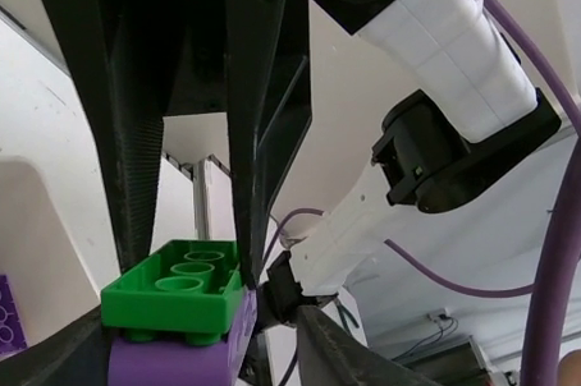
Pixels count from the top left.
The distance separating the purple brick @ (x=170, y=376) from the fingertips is 3.0 centimetres.
